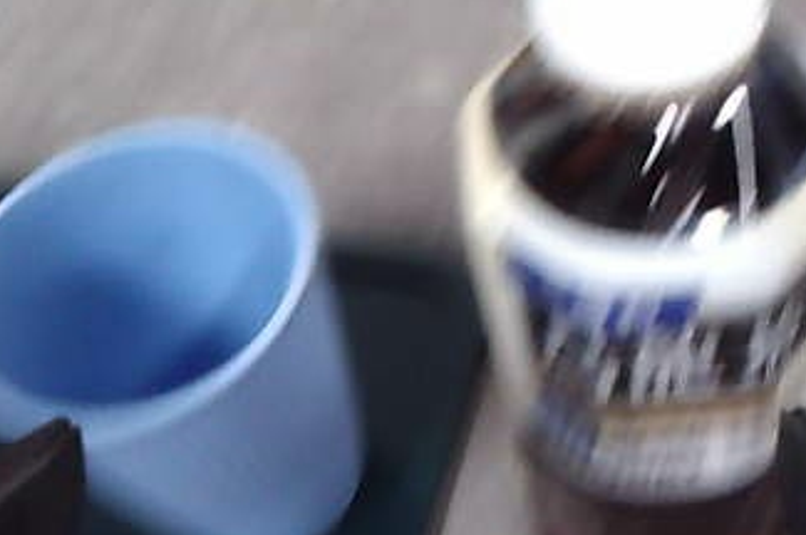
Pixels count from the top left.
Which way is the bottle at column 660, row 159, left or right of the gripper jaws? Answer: right
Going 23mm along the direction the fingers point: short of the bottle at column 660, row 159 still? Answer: Yes
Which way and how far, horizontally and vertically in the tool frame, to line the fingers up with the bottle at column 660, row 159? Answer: Right by 30mm and up by 21mm
